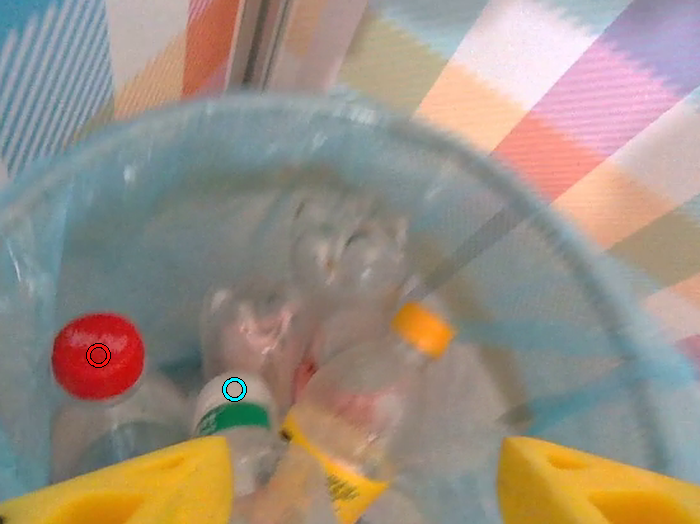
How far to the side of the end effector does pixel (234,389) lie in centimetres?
The left-right offset of pixel (234,389) with respect to the end effector is 6.2 centimetres left.
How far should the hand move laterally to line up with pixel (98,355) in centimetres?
Compared with the fingertips, pixel (98,355) sits off to the side by 9.4 centimetres left.
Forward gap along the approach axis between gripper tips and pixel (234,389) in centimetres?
Ignoring sideways offset, pixel (234,389) is ahead of the fingertips along the tool axis by 12.4 centimetres.
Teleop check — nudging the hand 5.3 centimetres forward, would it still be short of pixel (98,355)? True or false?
True
